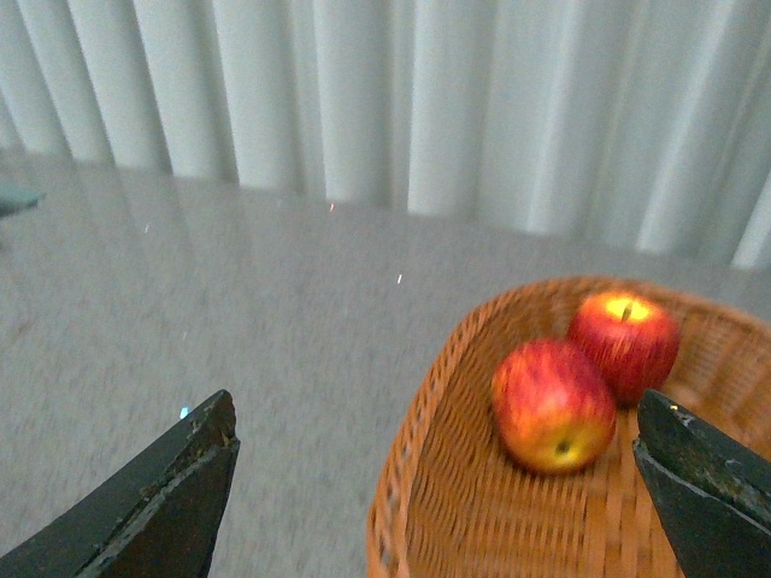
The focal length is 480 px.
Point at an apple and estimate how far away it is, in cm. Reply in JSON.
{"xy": [552, 400], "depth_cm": 25.6}
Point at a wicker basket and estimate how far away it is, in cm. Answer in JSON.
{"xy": [455, 511], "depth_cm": 26.7}
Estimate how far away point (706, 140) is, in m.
0.511
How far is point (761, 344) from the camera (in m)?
0.310
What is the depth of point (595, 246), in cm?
59.8
